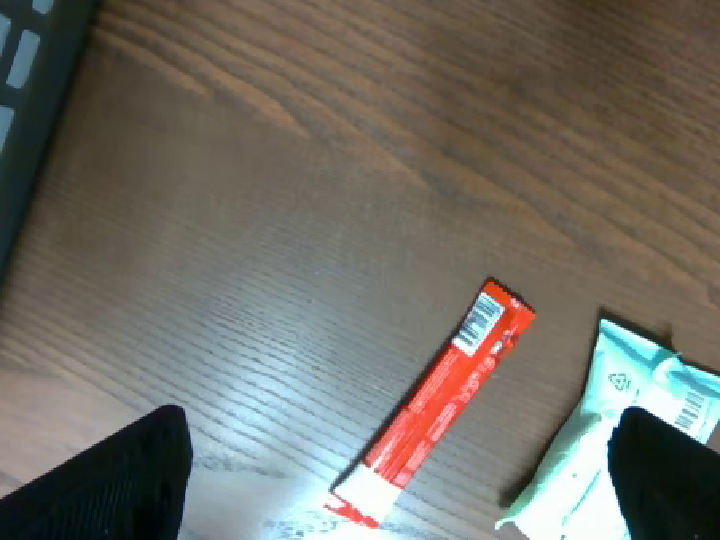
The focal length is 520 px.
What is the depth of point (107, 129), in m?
0.29
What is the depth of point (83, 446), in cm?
29.6
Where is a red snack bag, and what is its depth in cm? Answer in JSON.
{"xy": [499, 317], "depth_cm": 28.4}
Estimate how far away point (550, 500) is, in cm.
27.0
